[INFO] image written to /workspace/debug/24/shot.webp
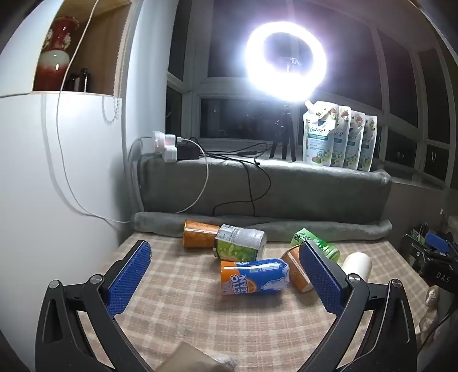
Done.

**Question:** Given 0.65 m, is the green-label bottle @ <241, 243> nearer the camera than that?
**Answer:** yes

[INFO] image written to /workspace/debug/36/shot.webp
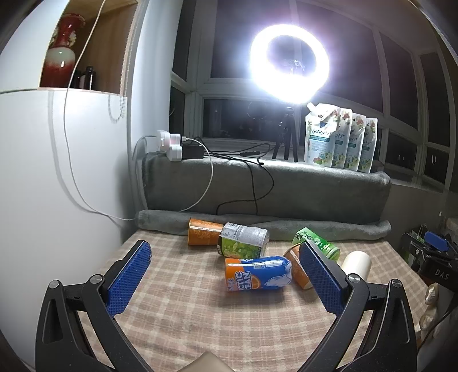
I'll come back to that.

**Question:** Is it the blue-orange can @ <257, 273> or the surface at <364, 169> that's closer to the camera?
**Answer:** the blue-orange can @ <257, 273>

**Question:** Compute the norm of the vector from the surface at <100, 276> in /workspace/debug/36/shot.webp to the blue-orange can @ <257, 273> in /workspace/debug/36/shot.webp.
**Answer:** about 0.264 m

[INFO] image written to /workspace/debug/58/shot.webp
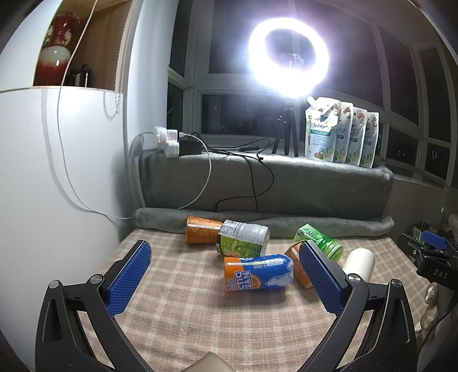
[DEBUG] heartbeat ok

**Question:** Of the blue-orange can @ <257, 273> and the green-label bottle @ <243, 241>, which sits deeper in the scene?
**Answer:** the green-label bottle

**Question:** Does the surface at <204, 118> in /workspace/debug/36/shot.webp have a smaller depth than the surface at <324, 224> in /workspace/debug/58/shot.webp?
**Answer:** no

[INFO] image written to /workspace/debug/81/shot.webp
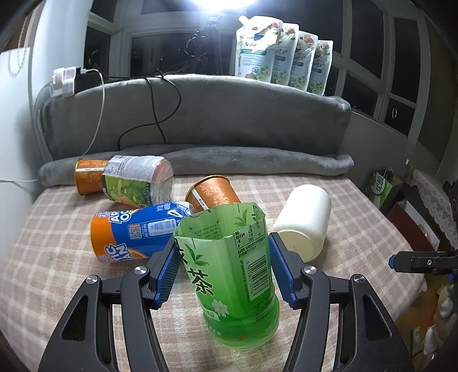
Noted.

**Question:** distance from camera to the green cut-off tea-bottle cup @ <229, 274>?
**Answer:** about 0.086 m

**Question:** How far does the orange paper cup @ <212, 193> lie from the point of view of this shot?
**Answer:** about 0.217 m

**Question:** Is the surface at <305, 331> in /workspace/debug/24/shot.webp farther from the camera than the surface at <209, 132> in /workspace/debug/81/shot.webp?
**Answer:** no

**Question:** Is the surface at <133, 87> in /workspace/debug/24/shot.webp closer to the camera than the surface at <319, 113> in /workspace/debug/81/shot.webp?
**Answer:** no

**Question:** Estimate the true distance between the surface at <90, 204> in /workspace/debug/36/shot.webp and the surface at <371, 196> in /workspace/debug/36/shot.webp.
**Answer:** about 0.802 m

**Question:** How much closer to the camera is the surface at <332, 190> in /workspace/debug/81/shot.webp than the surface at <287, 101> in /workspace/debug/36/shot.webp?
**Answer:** 0.124 m

